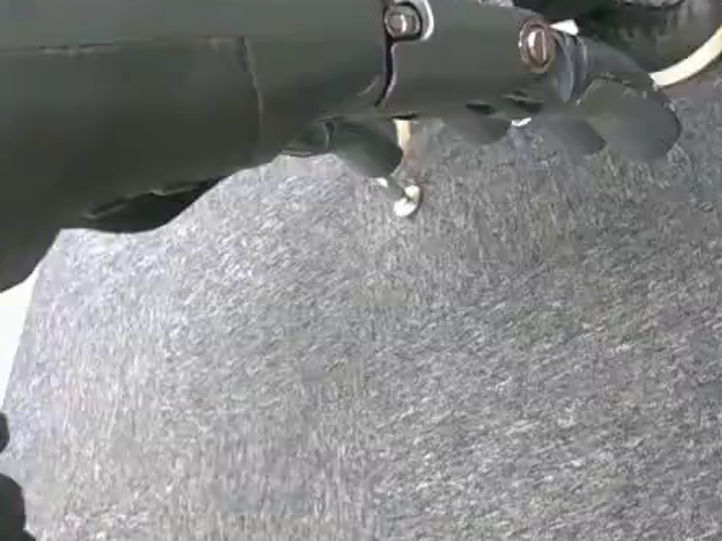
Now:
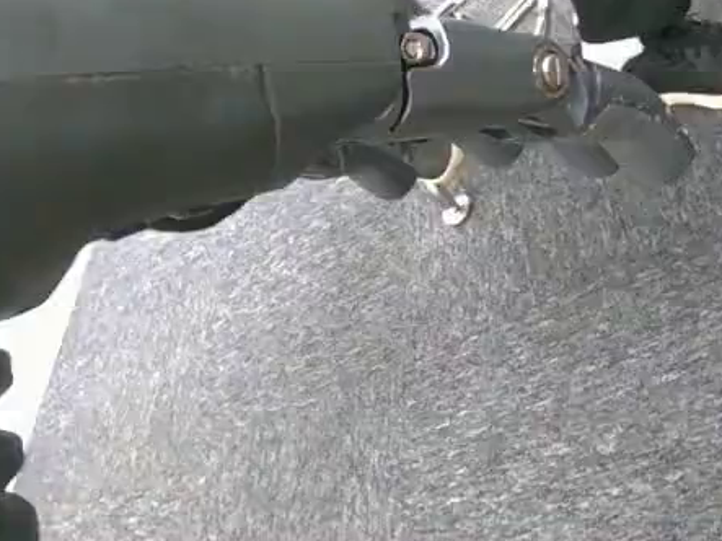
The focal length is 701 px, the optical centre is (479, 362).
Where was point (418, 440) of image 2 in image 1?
[383, 430]
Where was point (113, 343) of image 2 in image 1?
[68, 358]
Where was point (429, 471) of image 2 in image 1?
[396, 459]
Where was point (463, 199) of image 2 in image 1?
[413, 190]
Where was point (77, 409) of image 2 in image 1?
[35, 429]
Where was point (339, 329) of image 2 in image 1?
[298, 327]
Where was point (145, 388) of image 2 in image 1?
[104, 402]
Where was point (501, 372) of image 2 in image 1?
[460, 356]
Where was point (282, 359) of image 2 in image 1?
[243, 361]
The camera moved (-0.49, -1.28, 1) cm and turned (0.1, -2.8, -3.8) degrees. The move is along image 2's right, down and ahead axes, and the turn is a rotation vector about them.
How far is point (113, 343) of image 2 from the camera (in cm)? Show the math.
In image 1: (68, 358)
Lens distortion: small
With the camera's turn undone = (68, 358) rotated by (-0.1, 2.8, 3.8) degrees = (114, 334)
Disparity in y = 334 - 343 = -9 px, too small to triangulate
Depth ≈ 102.6 cm
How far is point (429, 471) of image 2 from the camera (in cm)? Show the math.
In image 1: (396, 459)
Lens distortion: small
With the camera's turn undone = (396, 459) rotated by (-0.1, 2.8, 3.8) degrees = (424, 455)
Disparity in y = 455 - 471 = -16 px
Pixels from centre = 455 - 362 = 93 px
Depth = (focal length × move down - pixels from centre × move ahead) / disparity = (701 × (-1.28) - 93 × 1) / (-16) = (-897.28 - 93) / (-16) = -990.28 / (-16) = 61.9 cm
